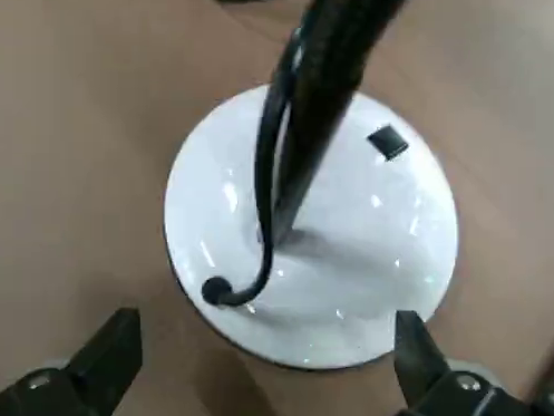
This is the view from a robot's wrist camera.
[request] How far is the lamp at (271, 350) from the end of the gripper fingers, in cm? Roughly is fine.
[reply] 3
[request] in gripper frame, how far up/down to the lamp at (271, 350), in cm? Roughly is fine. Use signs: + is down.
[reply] 2
